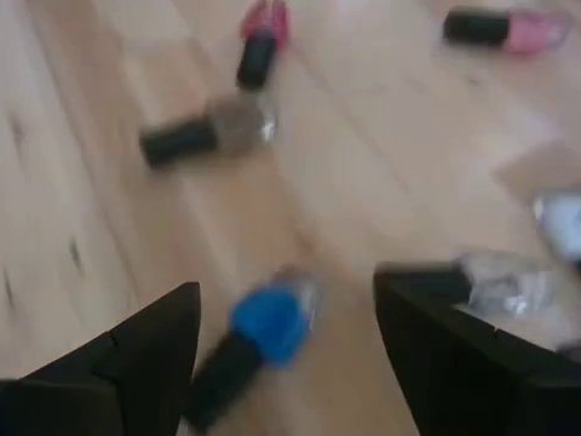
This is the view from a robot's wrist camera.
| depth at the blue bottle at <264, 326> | 5.2 inches |
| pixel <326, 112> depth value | 8.1 inches |
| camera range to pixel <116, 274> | 6.0 inches |
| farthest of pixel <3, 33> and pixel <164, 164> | pixel <3, 33> |
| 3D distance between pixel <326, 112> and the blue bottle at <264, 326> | 4.7 inches |
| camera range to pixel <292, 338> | 5.3 inches |
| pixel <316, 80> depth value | 8.5 inches |
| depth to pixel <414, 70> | 8.9 inches |
